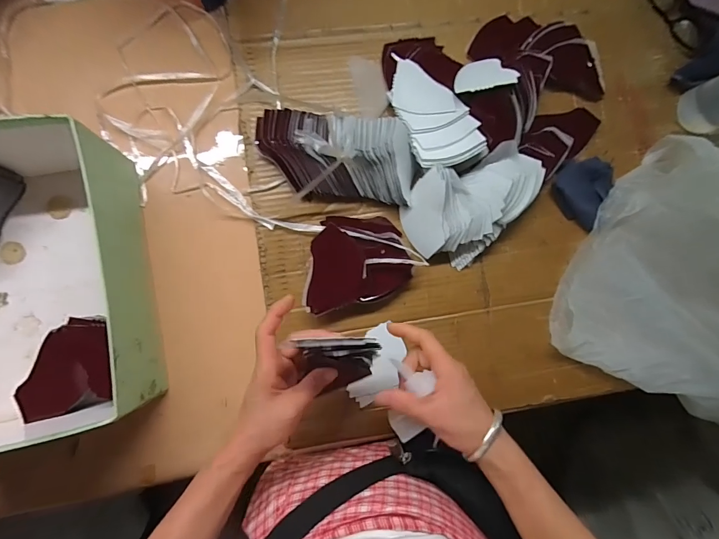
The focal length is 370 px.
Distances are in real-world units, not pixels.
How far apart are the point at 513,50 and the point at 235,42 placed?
14.82 inches

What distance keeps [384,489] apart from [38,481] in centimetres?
41.6

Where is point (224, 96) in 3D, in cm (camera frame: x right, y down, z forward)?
(-17.6, -22.6, 48.1)

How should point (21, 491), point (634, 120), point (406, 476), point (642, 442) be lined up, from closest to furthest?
point (406, 476) → point (21, 491) → point (634, 120) → point (642, 442)

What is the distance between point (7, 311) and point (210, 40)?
1.379 feet

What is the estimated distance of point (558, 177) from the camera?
1.649 ft

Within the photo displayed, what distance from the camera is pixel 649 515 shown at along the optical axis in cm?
105.2

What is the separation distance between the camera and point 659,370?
48.3 cm

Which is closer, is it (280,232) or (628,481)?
(280,232)

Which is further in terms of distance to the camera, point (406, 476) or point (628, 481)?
point (628, 481)

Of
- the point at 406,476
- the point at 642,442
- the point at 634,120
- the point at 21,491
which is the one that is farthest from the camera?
the point at 642,442

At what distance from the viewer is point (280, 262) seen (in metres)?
0.48

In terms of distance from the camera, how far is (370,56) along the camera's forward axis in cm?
49.9

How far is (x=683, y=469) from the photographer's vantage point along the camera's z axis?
40.67 inches

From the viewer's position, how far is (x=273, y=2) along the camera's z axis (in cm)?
49.2

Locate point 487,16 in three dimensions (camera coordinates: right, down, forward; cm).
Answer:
(18.1, -35.5, 51.9)

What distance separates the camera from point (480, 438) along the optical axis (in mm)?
338

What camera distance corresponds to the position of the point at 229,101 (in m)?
0.48

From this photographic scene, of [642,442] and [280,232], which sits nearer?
[280,232]

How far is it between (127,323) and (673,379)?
0.66m

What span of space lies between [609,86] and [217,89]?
542 mm

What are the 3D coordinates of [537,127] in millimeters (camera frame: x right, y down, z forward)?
(246, -196, 510)

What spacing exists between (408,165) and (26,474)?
587 millimetres
